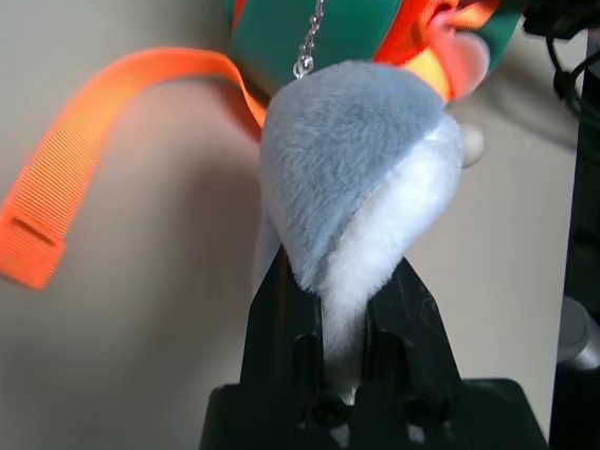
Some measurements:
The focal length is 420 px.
### between pixel (x=460, y=409) and pixel (x=316, y=251) which is further from camera
Pixel (x=316, y=251)

### Looking at this photo, what's the depth of pixel (x=512, y=13)?
21.8 cm

### Determine the distance from pixel (x=460, y=409) to pixel (x=97, y=133).
16.7 cm

### Estimate how far from the lens pixel (x=408, y=124) is.
9.1 cm

